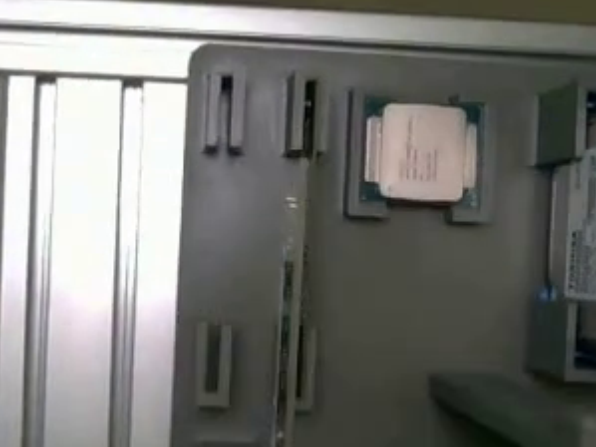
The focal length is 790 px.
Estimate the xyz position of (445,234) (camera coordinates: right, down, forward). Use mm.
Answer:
(67, 5, 369)

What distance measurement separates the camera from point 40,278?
0.350m

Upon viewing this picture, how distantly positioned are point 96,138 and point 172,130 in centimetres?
3.5

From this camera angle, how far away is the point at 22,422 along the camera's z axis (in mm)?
343

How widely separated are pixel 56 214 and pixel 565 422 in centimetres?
22.9

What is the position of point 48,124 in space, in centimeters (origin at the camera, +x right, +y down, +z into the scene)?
(-11.5, -4.6, 35.3)

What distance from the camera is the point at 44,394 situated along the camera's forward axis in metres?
0.345

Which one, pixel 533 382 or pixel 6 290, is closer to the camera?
pixel 6 290

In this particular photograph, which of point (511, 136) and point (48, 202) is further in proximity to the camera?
point (511, 136)

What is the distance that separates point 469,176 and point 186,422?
16.7cm

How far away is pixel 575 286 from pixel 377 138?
0.342 ft

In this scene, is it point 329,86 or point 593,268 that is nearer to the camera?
point 593,268

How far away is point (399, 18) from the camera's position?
377mm

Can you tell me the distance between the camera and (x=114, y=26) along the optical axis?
0.358 meters

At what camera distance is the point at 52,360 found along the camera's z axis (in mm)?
347

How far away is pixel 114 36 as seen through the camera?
0.359 m

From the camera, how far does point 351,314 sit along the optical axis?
361 mm

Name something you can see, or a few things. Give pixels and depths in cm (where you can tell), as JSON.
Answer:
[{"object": "ram", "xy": [284, 366]}, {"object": "loose processor", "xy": [417, 146], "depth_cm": 35.5}, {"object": "gray parts tray", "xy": [413, 304], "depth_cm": 36.6}]
